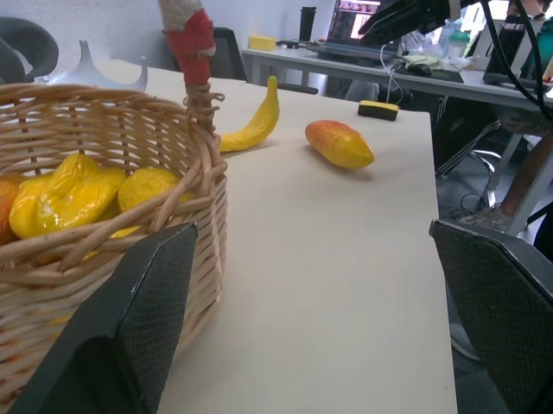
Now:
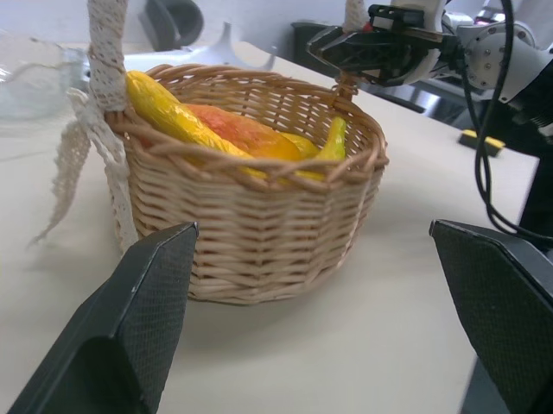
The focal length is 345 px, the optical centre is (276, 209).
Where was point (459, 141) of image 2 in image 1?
[358, 113]
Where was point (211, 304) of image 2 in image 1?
hidden
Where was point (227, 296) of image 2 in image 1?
hidden
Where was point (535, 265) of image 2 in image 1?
on the gripper
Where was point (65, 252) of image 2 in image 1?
out of view
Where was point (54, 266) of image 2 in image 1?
out of view
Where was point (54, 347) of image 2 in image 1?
on the gripper
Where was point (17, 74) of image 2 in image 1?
out of view
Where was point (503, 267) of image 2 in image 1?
on the gripper
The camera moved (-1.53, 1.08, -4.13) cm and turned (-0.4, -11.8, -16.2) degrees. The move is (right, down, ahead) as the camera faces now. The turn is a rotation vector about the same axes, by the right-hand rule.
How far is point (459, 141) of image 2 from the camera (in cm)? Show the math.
Match in image 1: (358, 113)
Lens distortion: small
With the camera's turn undone = (358, 113) rotated by (0.4, 11.8, 16.2) degrees = (464, 142)
Parallax in x = 464 - 459 = 5 px, too small to triangulate
Depth by eye ≈ 62.5 cm
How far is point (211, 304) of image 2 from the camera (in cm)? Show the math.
Match in image 1: hidden, so can't triangulate
Depth by eye ≈ 22.3 cm
